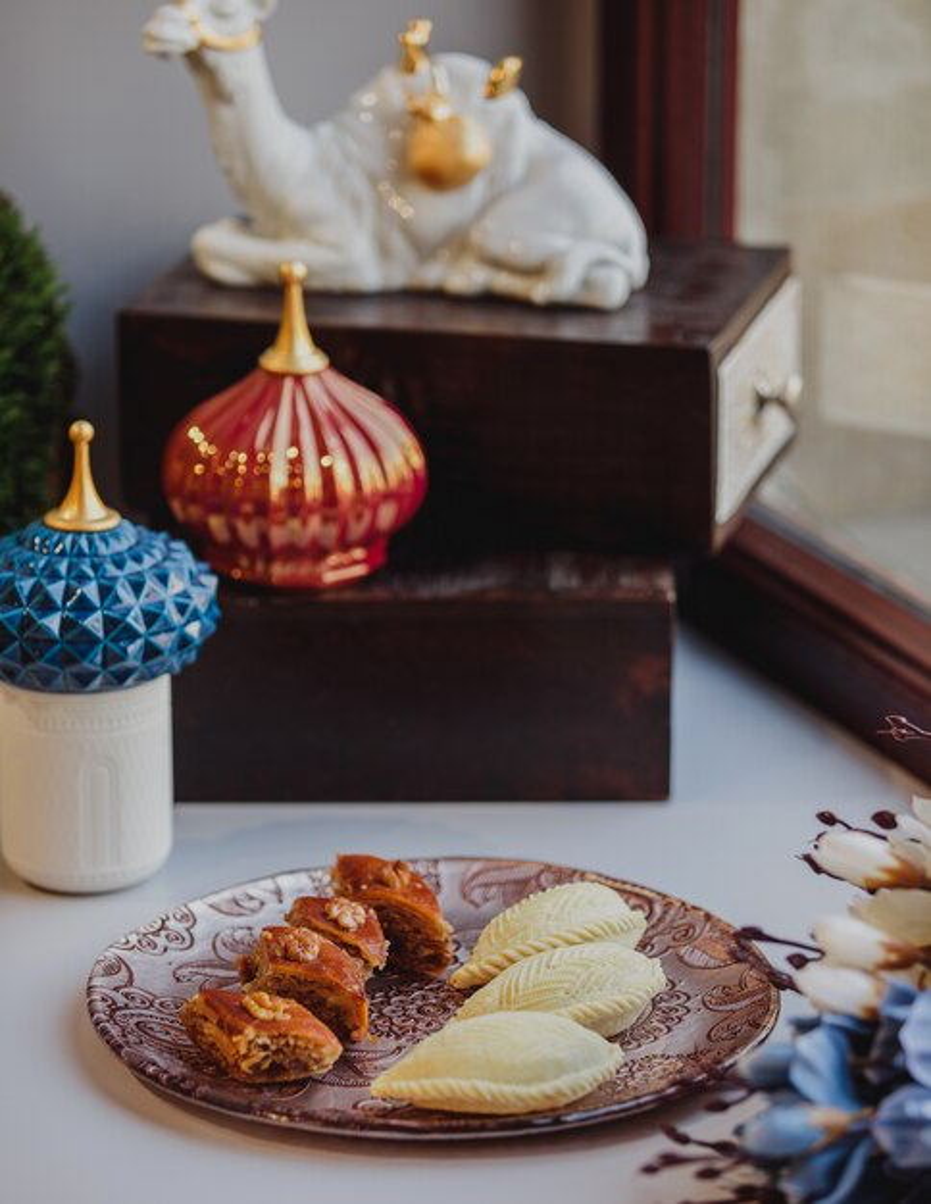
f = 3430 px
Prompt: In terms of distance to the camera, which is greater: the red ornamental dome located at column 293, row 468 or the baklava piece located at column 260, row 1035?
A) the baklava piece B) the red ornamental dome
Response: B) the red ornamental dome

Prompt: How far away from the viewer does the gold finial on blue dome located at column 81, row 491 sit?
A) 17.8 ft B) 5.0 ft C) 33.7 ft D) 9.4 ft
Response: B) 5.0 ft

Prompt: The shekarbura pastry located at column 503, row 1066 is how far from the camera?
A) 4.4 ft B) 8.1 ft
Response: A) 4.4 ft

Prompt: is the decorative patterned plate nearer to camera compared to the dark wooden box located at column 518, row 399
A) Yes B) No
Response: A) Yes

